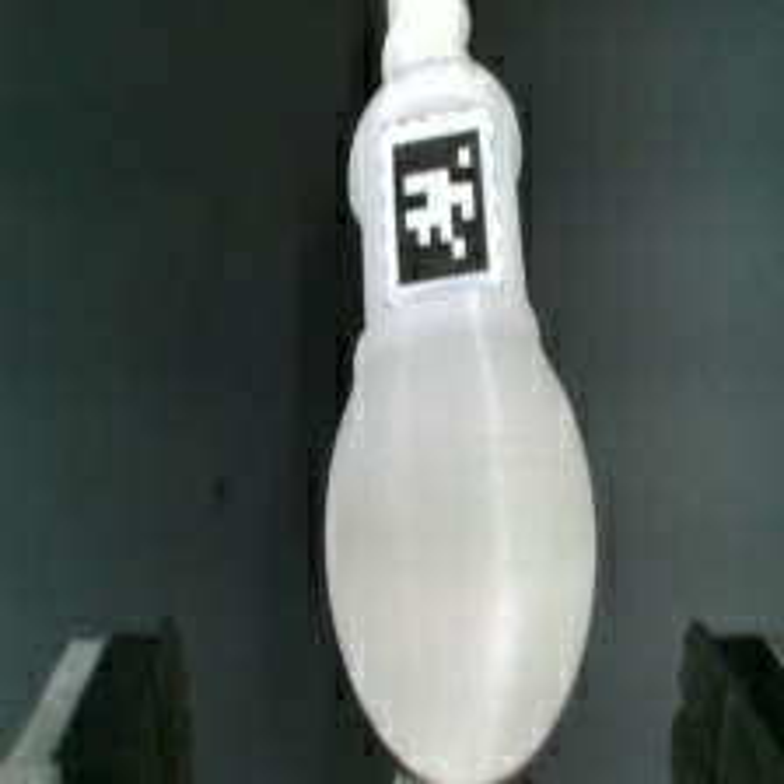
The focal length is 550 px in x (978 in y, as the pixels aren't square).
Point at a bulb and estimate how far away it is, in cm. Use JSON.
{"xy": [460, 540], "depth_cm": 10.4}
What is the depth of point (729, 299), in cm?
16.3
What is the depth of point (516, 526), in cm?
10.5
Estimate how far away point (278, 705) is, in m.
0.151
